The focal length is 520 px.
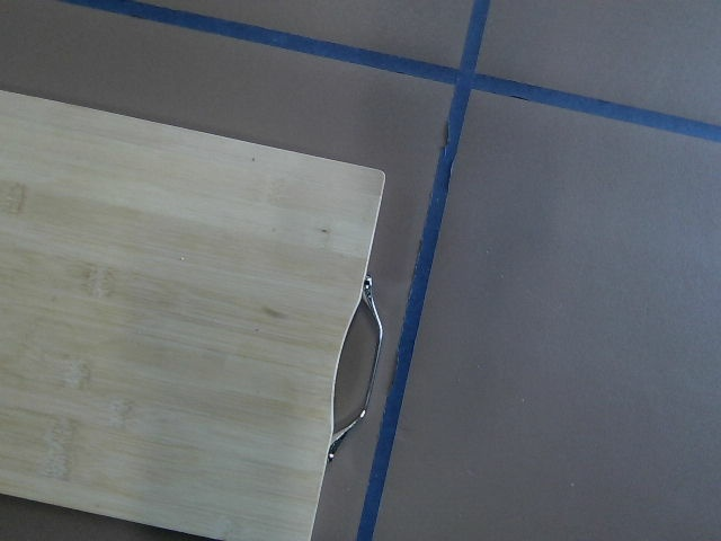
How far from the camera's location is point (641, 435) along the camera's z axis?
332mm

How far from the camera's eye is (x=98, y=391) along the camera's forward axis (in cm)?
31.8

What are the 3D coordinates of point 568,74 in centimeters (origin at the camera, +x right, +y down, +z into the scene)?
(13.3, -12.5, 33.5)

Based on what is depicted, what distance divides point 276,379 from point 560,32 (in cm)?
28.5

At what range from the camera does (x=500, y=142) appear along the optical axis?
0.334 metres

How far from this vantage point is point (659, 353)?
333 mm

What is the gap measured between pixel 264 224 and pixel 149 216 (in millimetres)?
71

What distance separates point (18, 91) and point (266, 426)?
26.5 centimetres

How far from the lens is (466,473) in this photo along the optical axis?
0.330 metres

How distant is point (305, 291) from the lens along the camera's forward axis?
1.048 ft

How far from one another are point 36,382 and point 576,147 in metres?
0.368

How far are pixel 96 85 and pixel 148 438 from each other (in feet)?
0.738

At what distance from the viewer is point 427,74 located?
0.334m

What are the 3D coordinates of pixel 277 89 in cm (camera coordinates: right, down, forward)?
(-5.4, -11.4, 33.3)

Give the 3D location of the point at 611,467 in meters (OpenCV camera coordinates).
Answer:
(0.159, 0.126, 0.331)

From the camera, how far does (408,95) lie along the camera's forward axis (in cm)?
33.3

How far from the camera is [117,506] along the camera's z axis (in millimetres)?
318

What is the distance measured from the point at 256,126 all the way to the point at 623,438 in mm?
307
